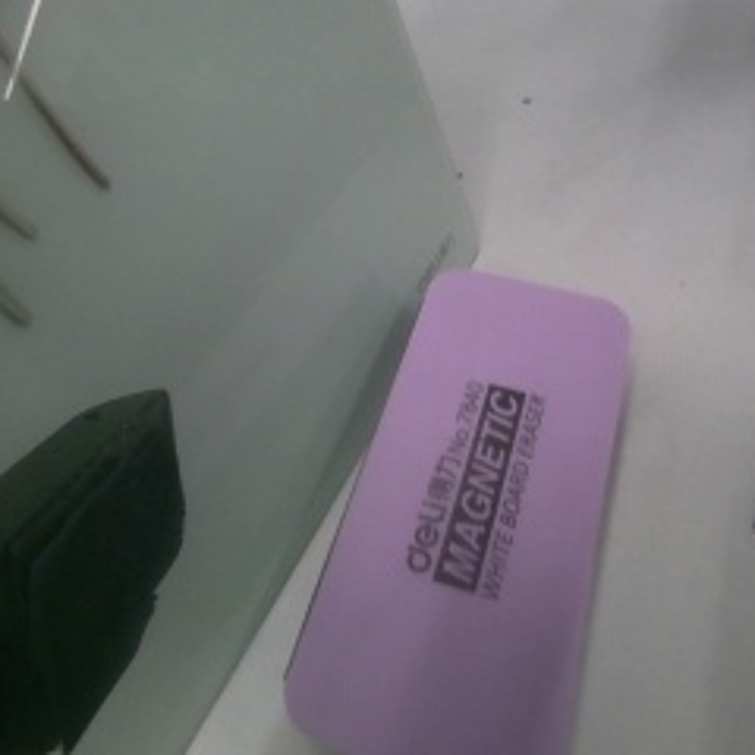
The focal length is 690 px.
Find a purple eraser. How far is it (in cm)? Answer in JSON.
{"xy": [435, 668], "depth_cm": 12.5}
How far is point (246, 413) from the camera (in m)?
0.140
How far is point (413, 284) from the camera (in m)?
0.185
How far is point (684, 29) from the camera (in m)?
0.271
